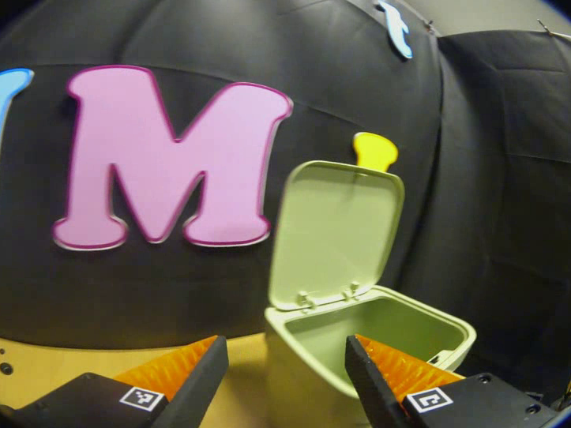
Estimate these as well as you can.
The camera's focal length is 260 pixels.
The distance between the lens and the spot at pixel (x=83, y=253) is 29.6 centimeters.
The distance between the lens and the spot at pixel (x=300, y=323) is 27.1 centimeters.
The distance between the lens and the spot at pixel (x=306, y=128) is 45.2 centimeters.
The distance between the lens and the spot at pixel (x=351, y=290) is 32.6 centimeters.
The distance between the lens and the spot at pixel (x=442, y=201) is 71.7 centimeters.
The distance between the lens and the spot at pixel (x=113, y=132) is 28.3 centimeters.
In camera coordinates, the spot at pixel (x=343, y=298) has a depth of 31.9 centimeters.
